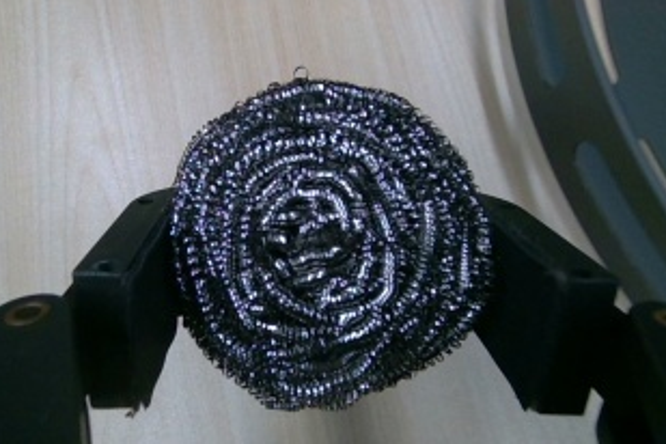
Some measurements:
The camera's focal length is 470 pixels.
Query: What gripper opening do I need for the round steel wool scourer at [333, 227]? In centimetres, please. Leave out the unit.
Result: 4.8
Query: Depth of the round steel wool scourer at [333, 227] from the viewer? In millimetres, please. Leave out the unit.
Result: 65
